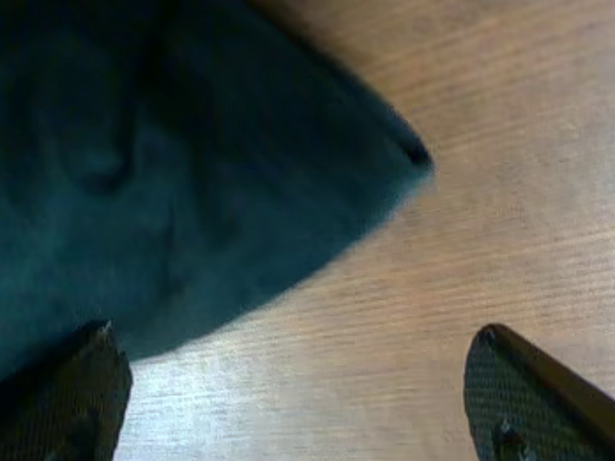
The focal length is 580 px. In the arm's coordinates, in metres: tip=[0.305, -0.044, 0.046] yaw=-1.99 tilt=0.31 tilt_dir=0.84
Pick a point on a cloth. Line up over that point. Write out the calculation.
Cloth: at (53, 151)
Going straight down, the gripper lands at: (360, 258)
Error right in the picture ≈ -0.079 m
Error up in the picture ≈ 0.026 m
Picture right, in the arm's axes = (cos(yaw), sin(yaw)) = (cos(-1.99), sin(-1.99)) = (-0.407, -0.913)
Picture up, in the arm's axes = (-sin(yaw), cos(yaw)) = (0.913, -0.407)
Move = error right × picture right + error up × picture up = -0.079 × (-0.407, -0.913) + 0.026 × (0.913, -0.407) = (0.056, 0.062) m
New position = tip + move = (0.305, -0.044) + (0.056, 0.062) = (0.361, 0.018) m
Distance to move = √(0.056² + 0.062²) = 0.084 m
Lined up before moving (within 0.02 m)? 0.084 ≥ 0.02, so no
